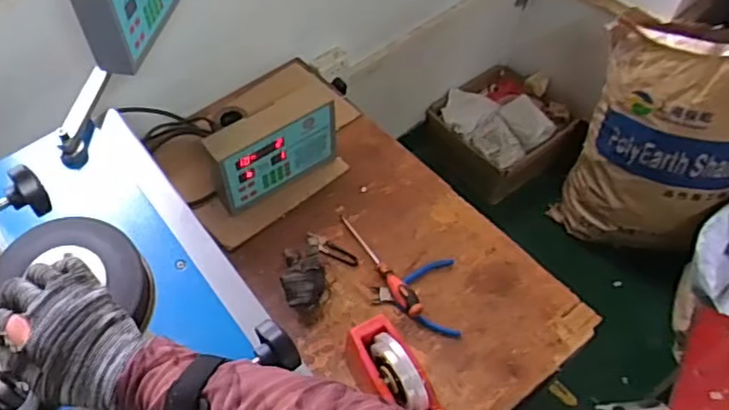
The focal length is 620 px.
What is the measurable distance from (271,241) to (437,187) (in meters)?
0.304

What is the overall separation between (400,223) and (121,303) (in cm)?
62.2

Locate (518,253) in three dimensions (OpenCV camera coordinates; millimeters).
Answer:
(239, 78, 1013)

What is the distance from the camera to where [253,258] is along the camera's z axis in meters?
1.030

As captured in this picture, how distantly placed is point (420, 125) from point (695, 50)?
73.1cm

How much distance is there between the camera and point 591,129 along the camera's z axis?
1597 mm

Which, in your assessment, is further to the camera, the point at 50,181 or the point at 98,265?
the point at 50,181

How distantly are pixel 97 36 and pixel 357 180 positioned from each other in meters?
0.510

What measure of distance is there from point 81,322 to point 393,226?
672 millimetres

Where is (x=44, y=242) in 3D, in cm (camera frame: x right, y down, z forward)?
(-28.0, 3.3, 51.2)

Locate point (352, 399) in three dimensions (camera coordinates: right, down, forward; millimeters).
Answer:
(-9, 126, 402)

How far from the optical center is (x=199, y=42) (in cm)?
112.0

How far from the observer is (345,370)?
3.032 feet

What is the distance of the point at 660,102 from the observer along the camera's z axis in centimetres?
139.1

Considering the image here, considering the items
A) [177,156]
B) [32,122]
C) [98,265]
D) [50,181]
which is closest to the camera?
[98,265]

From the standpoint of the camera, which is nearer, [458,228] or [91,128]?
[91,128]

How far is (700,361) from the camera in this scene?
943 millimetres

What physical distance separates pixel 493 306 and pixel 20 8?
85.4cm

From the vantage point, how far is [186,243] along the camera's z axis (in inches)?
30.58

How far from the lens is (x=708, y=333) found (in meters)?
0.968

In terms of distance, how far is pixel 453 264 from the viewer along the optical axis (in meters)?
1.019

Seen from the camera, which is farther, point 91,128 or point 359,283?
point 359,283

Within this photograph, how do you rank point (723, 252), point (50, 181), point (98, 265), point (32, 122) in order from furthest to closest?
point (723, 252) > point (32, 122) > point (50, 181) > point (98, 265)
